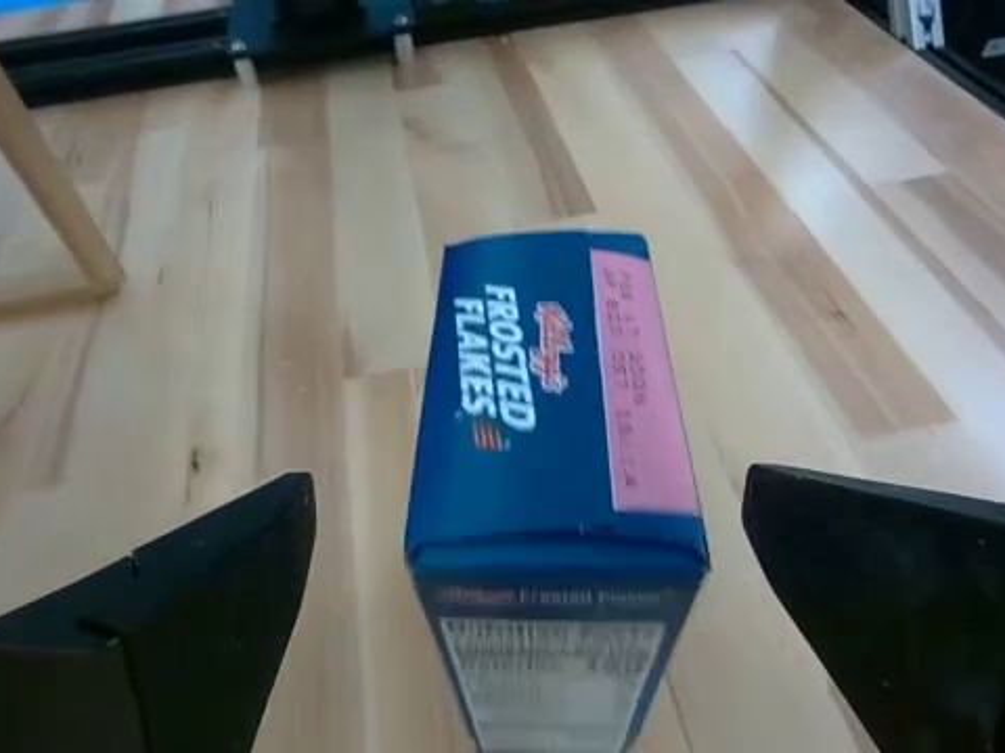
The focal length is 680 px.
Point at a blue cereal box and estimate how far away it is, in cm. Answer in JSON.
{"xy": [557, 557], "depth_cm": 9.4}
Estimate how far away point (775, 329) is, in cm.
28.8
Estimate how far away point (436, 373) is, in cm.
11.4
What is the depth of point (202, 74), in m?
0.466
